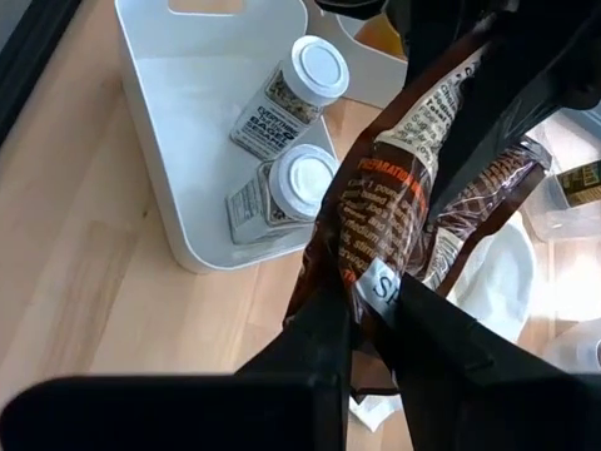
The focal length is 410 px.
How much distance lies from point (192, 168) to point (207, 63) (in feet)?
0.33

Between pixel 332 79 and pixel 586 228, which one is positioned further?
pixel 586 228

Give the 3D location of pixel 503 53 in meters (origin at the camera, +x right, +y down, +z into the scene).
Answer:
(0.057, -0.048, 0.110)

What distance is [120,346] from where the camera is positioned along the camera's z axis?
0.28 metres

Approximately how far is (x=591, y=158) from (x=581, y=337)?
32.6cm

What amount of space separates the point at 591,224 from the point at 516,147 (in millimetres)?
469

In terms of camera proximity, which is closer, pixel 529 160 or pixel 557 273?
pixel 529 160

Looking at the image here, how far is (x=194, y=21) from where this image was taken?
0.31 metres

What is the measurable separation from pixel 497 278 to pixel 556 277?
0.20 meters

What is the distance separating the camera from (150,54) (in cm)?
33.1

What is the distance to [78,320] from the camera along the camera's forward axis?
0.895ft

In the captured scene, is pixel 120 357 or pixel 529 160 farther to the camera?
pixel 120 357

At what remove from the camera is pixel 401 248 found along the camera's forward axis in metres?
0.09

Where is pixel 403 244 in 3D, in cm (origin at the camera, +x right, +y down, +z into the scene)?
(2.3, 0.4, 9.1)

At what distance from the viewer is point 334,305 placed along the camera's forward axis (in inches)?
3.30

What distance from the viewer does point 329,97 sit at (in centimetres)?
26.3

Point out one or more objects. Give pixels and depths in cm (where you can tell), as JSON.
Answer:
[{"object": "rounded white plastic tray", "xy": [174, 188]}, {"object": "glossy brown packet", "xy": [387, 214], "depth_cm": 9.1}]

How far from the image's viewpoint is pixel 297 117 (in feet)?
0.93
